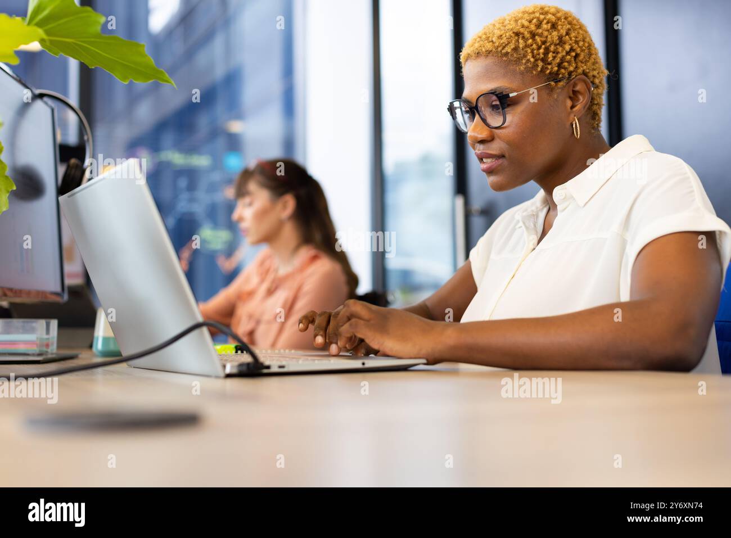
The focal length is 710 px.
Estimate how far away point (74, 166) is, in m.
1.520
